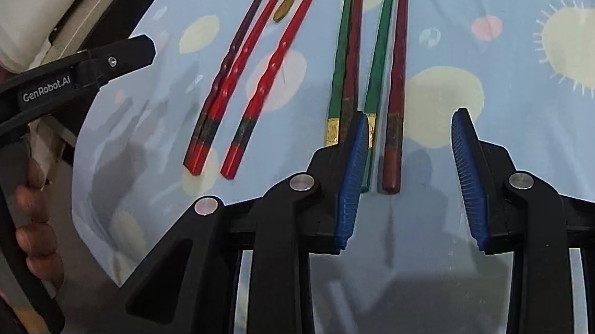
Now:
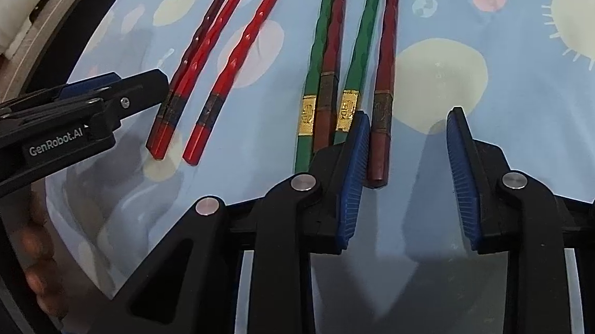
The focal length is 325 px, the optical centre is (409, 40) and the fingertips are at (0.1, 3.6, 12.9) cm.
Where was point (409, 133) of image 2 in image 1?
[418, 149]
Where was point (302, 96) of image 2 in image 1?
[326, 119]
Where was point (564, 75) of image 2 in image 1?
[550, 96]
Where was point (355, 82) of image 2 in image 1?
[372, 106]
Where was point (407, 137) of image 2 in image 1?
[416, 153]
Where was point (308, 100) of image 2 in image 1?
[332, 122]
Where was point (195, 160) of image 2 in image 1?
[231, 175]
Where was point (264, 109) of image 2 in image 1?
[293, 130]
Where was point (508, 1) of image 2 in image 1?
[503, 29]
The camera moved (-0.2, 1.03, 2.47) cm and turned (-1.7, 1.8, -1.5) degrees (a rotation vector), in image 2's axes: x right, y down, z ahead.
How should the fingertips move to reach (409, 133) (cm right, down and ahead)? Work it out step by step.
Same point in image 1: (418, 149)
Lens distortion: small
Corrected for the turn = (418, 149) rotated by (1.7, -1.8, 1.5) degrees = (405, 138)
Parallax in y = 138 - 133 = 5 px, too small to triangulate
Depth by eye ≈ 12.6 cm
Right of the camera = (x - centre x) * depth / focal length = (409 - 409) * 12.6 / 325 = 0.0 cm
Down from the camera = (y - centre y) * depth / focal length = (133 - 40) * 12.6 / 325 = 3.6 cm
From the fingertips = (right, down, depth) - fingertips = (0.0, 3.6, 12.6) - (0.1, 3.6, 12.9) = (-0.1, 0.0, -0.3) cm
Between the fingers? yes
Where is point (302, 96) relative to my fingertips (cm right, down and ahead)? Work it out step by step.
Same point in image 1: (326, 119)
Lens distortion: too large to triangulate
Depth by eye ≈ 14.4 cm
Right of the camera ≈ -5.0 cm
Down from the camera ≈ 2.6 cm
From the fingertips = (right, down, depth) - fingertips = (-5.0, 2.6, 14.4) - (0.1, 3.6, 12.9) = (-5.1, -1.0, 1.5) cm
Between the fingers? no
